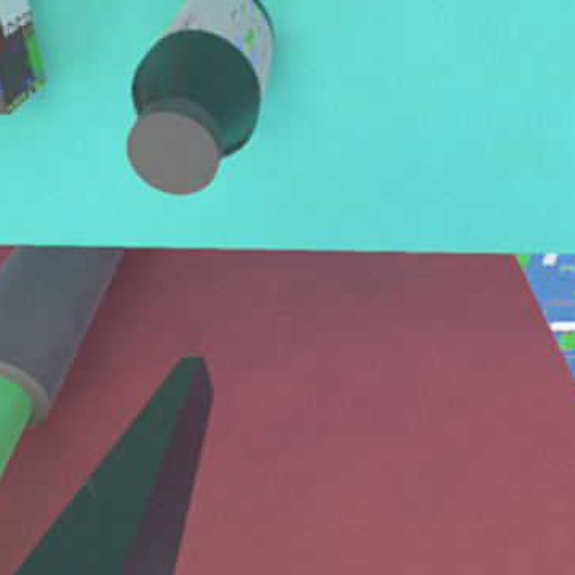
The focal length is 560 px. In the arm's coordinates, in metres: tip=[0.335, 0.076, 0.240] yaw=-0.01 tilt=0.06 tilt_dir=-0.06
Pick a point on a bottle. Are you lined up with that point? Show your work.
Bottle: pixel (198, 93)
Spot straight below the gripper: (362, 28)
Error right in the image ≈ -0.065 m
Error up in the image ≈ 0.014 m (as if seen from straight overhead; perspective puts the point's pixel below the landing spot)
Image right, in the arm's axes = (cos(yaw), sin(yaw)) = (cos(-0.01), sin(-0.01)) = (1.000, -0.010)
Image up, in the arm's axes = (-sin(yaw), cos(yaw)) = (0.010, 1.000)
Move = error right * image right + error up * image up = -0.065 * (1.000, -0.010) + 0.014 * (0.010, 1.000) = (-0.065, 0.015) m
New position = tip + move = (0.335, 0.076) + (-0.065, 0.015) = (0.270, 0.091) m
Distance to move = sqrt((-0.065)^2 + 0.015^2) = 0.067 m
Lined up (within 0.02 m)? 0.067 >= 0.02, so no
